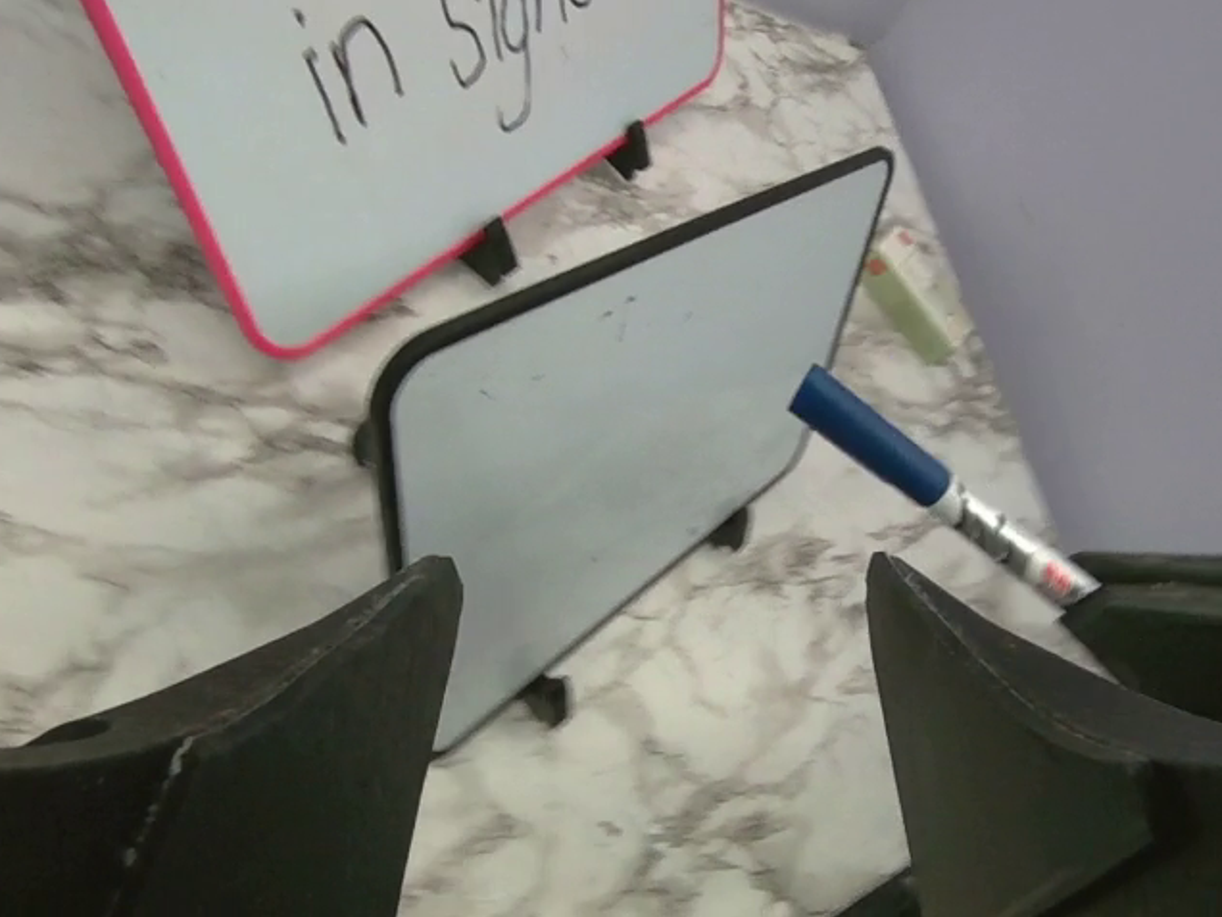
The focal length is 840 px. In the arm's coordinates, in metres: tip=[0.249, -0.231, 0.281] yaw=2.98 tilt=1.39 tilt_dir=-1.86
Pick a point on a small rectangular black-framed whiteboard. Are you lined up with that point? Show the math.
Small rectangular black-framed whiteboard: at (583, 421)
Where the gripper would land if lowered vertically: (289, 756)
Offset right in the picture ≈ 0.045 m
Offset up in the picture ≈ 0.104 m
Picture right, in the arm's axes = (cos(yaw), sin(yaw)) = (cos(2.98), sin(2.98)) = (-0.987, 0.161)
Picture up, in the arm's axes = (-sin(yaw), cos(yaw)) = (-0.161, -0.987)
Move = offset right × picture right + offset up × picture up = 0.045 × (-0.987, 0.161) + 0.104 × (-0.161, -0.987) = (-0.061, -0.095) m
Goal = tip + move = (0.249, -0.231) + (-0.061, -0.095) = (0.188, -0.326) m
Length of the move = √((-0.061)² + (-0.095)²) = 0.113 m
Lined up (within 0.02 m)? 0.113 ≥ 0.02, so no
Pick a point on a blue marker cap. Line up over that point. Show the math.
Blue marker cap: at (827, 406)
Where the gripper would land if lowered vertically: (289, 756)
Offset right in the picture ≈ 0.033 m
Offset up in the picture ≈ 0.041 m
Picture right, in the arm's axes = (cos(yaw), sin(yaw)) = (cos(2.98), sin(2.98)) = (-0.987, 0.161)
Picture up, in the arm's axes = (-sin(yaw), cos(yaw)) = (-0.161, -0.987)
Move = offset right × picture right + offset up × picture up = 0.033 × (-0.987, 0.161) + 0.041 × (-0.161, -0.987) = (-0.039, -0.035) m
Goal = tip + move = (0.249, -0.231) + (-0.039, -0.035) = (0.210, -0.266) m
Length of the move = √((-0.039)² + (-0.035)²) = 0.052 m
Lined up already (within 0.02 m)? 0.052 ≥ 0.02, so no
